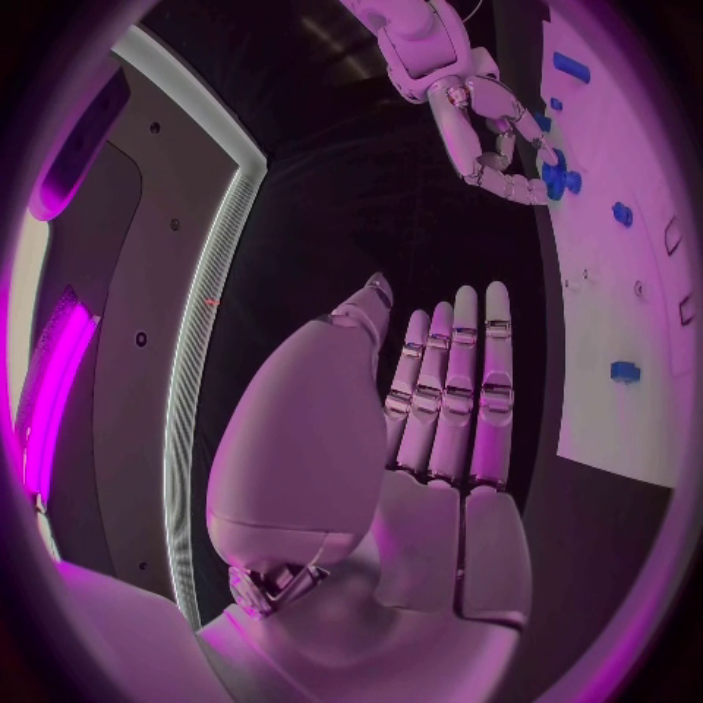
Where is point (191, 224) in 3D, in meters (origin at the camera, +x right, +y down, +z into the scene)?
(-1.129, -0.714, 1.005)

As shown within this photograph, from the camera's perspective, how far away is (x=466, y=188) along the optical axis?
2.205 ft

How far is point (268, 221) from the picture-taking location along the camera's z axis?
1.125 meters

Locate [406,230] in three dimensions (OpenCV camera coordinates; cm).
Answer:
(21.3, -40.2, 75.0)

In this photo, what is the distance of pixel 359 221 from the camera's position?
2.792 ft

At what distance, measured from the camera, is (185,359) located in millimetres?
1001

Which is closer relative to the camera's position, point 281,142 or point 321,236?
point 321,236

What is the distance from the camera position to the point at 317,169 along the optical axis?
42.49 inches

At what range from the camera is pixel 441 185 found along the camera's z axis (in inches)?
28.76

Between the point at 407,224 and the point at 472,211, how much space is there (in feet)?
0.899

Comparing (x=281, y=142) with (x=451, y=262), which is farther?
(x=281, y=142)

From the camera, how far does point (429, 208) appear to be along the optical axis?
0.728 meters

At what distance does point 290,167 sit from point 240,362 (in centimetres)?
118.0

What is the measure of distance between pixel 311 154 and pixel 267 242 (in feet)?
2.139

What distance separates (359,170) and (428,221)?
51.6 cm

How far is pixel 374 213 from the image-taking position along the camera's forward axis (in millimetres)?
832

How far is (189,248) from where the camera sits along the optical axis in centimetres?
102.1

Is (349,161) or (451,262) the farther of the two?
(349,161)

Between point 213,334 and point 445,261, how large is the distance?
1.307m

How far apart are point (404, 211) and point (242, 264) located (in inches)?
39.28

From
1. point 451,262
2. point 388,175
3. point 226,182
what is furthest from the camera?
point 226,182

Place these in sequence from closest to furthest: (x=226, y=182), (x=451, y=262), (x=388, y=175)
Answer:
1. (x=451, y=262)
2. (x=388, y=175)
3. (x=226, y=182)

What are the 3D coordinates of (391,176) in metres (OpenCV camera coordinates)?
(0.187, -0.709, 0.848)
